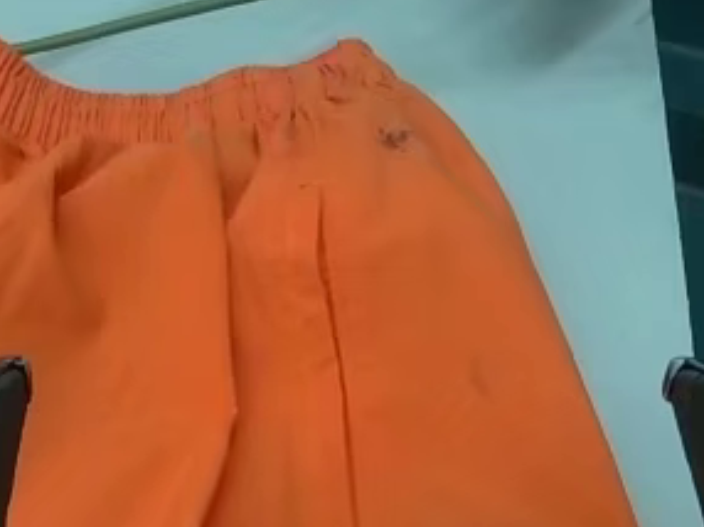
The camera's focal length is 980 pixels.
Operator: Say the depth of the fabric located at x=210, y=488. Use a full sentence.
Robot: Looking through the camera, the fabric located at x=210, y=488 is about 190 millimeters away.
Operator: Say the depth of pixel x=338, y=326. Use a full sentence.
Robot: Looking through the camera, pixel x=338, y=326 is about 226 millimeters away.
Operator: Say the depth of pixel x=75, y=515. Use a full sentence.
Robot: Looking through the camera, pixel x=75, y=515 is about 185 millimeters away.
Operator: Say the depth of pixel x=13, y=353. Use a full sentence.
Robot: Looking through the camera, pixel x=13, y=353 is about 206 millimeters away.
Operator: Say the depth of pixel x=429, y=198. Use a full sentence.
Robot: Looking through the camera, pixel x=429, y=198 is about 239 millimeters away.
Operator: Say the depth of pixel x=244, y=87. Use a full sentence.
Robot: Looking through the camera, pixel x=244, y=87 is about 292 millimeters away.
